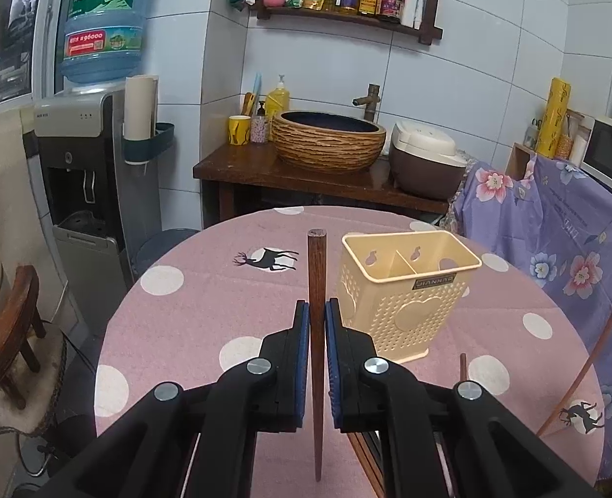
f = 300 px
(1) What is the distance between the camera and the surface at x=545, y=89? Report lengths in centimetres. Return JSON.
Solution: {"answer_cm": 93.3}
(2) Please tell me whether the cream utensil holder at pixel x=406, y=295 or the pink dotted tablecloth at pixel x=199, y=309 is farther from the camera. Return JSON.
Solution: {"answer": "pink dotted tablecloth"}
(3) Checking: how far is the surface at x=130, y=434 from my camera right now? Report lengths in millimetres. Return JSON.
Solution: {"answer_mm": 50}
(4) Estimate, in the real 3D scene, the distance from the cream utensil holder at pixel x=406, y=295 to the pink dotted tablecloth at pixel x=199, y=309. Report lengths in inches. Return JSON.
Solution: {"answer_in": 10.7}
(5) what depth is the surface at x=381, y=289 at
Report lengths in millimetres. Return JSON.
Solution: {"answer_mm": 247}
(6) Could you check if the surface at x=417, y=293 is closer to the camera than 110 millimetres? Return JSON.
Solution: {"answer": false}
